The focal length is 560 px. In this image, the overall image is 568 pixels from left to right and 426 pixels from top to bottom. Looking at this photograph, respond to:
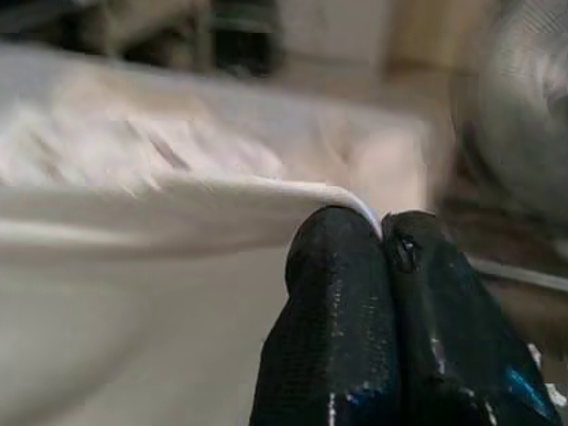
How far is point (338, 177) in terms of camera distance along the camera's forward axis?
584 millimetres

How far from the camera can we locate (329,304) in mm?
66

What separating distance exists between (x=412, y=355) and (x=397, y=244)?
0.022 m

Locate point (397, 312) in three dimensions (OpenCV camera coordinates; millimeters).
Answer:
(14, 13, 70)

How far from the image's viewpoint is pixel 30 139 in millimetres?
506

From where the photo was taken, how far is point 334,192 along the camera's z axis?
9.5 cm

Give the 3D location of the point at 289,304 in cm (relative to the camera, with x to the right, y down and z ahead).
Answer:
(0.1, 1.2, 7.4)

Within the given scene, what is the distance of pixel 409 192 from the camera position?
1.888 feet

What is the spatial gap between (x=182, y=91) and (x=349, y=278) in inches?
29.54

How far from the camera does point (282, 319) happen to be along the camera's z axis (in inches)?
2.80

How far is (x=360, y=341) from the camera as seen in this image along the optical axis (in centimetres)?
6.1

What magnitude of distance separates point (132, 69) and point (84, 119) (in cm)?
28.2

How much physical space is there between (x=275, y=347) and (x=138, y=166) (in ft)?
1.571

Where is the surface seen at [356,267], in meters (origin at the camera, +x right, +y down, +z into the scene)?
(0.009, 0.007, 0.072)

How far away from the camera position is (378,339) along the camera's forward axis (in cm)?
6.3

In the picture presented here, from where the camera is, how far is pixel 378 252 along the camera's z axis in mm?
80
